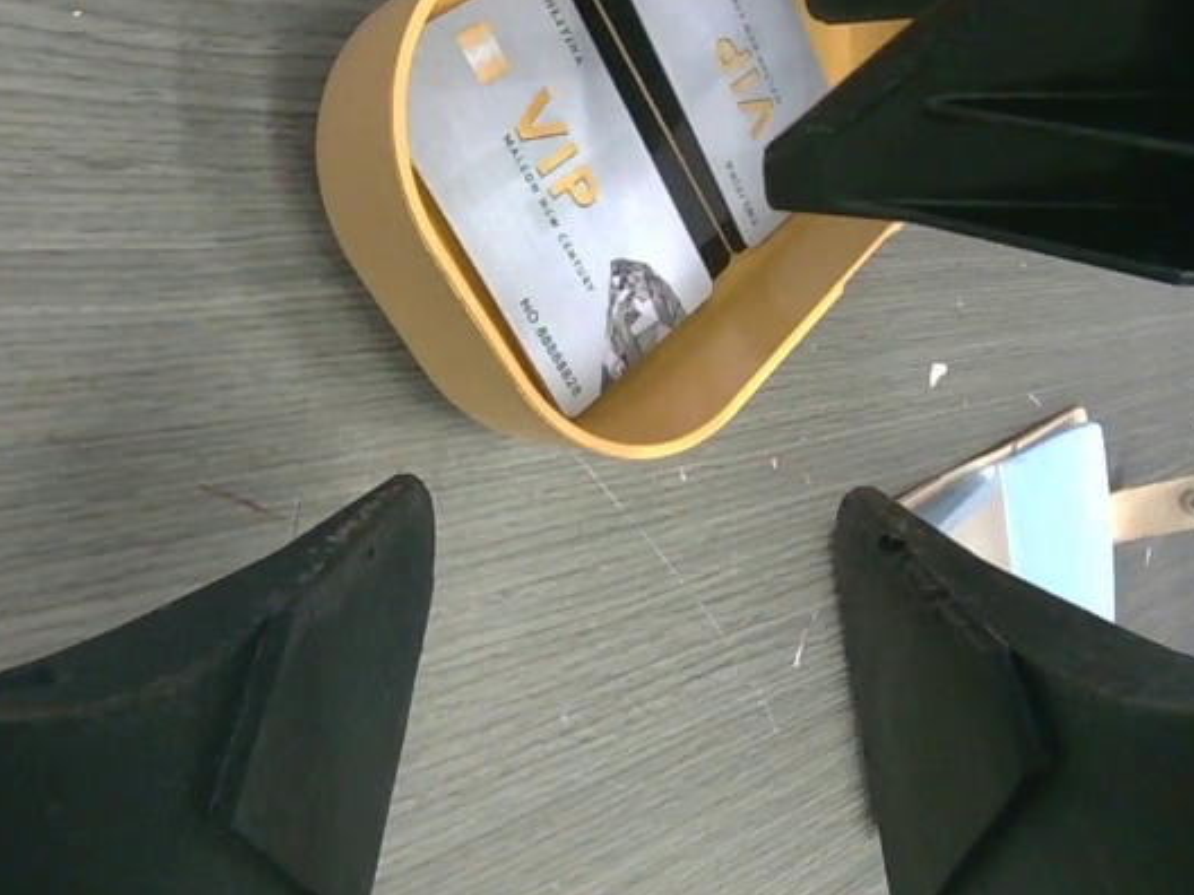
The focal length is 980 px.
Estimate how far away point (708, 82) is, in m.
0.244
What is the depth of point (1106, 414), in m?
0.404
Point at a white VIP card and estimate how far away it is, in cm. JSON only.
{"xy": [543, 181], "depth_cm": 20.9}
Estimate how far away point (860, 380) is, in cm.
29.8
